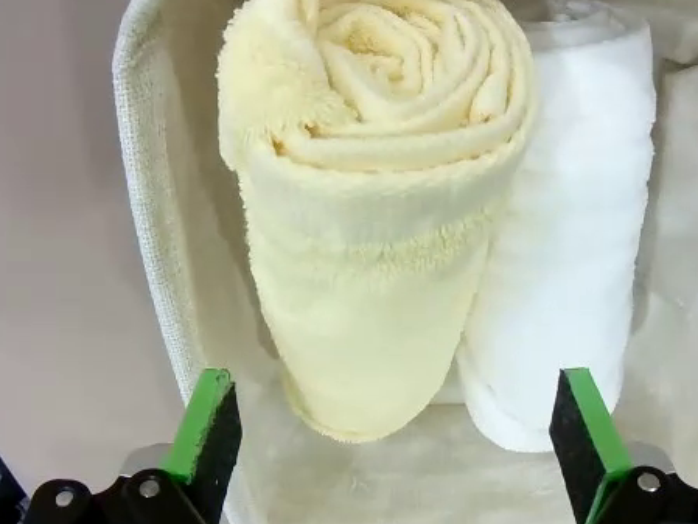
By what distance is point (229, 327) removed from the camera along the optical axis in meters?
0.21

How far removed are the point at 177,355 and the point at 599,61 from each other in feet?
0.53

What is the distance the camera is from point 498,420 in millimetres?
248

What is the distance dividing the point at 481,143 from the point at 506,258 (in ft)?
0.26

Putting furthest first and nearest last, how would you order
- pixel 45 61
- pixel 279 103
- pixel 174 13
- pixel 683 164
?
pixel 45 61 > pixel 683 164 > pixel 174 13 > pixel 279 103

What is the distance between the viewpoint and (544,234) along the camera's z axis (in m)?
0.18

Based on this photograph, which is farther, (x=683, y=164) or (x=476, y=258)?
(x=683, y=164)

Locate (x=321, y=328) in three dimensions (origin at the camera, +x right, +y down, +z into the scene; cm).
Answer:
(-0.8, 1.9, 16.0)

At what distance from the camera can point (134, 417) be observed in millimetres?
393

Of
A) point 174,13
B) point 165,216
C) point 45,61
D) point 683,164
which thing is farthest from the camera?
point 45,61

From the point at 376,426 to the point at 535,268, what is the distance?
0.08 metres

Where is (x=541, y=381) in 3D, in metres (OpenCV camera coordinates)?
(0.081, 0.051, 0.224)

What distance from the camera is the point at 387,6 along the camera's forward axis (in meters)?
0.12

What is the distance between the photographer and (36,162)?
28.6 centimetres

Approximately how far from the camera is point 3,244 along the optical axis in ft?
1.05

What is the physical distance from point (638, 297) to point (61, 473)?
0.50m

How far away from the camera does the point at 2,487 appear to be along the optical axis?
2.00 metres

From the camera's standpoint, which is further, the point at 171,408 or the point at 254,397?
the point at 171,408

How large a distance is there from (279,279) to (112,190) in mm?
184

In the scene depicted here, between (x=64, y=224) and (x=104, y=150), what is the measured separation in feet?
0.20

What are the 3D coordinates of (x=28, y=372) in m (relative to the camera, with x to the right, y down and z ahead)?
(-0.251, 0.086, 0.383)

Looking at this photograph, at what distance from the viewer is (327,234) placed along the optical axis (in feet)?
0.43

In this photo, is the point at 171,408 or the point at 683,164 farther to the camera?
the point at 171,408
